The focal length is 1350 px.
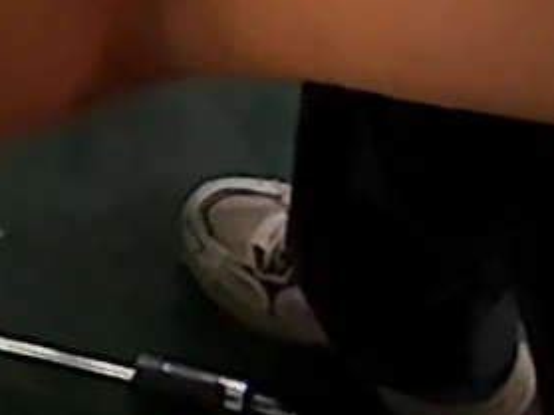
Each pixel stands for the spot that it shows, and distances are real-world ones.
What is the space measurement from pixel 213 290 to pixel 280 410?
10.2 centimetres

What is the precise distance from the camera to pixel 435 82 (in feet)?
1.072

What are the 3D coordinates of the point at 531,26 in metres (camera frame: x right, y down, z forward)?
(0.056, -0.040, 0.303)

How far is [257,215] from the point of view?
95.8cm

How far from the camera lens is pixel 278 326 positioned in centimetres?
97.0

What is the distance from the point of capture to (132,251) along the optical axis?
0.989 meters

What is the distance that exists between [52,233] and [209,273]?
12.0 cm

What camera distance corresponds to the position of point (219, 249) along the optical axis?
96.8 centimetres

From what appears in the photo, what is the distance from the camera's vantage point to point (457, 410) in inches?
37.42

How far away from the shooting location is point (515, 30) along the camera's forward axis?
1.000ft

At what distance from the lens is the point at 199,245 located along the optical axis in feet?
3.202

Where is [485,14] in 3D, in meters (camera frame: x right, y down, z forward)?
(0.046, -0.043, 0.305)

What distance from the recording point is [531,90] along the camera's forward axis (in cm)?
31.8

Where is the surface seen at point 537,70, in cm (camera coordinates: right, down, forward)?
(5.9, -3.1, 31.1)
